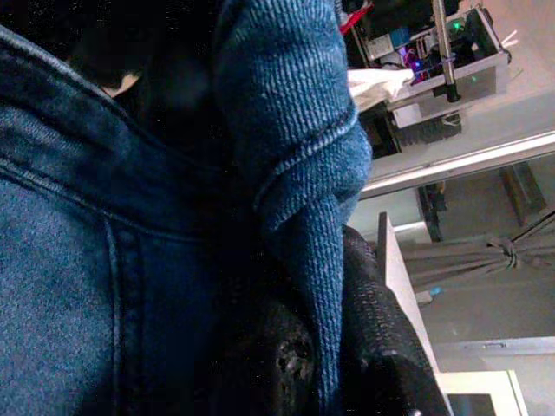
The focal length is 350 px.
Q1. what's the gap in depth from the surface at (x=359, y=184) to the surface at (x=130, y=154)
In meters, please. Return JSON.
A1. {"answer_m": 0.031}

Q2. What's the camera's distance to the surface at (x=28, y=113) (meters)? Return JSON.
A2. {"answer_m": 0.086}

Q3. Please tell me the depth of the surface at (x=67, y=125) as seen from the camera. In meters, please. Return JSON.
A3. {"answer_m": 0.090}

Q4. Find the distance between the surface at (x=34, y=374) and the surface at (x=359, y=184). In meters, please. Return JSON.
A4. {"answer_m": 0.080}

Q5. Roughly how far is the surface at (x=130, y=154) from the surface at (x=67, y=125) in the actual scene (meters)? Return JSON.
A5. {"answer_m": 0.017}

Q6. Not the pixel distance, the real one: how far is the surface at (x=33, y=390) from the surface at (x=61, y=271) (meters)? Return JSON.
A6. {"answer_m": 0.025}

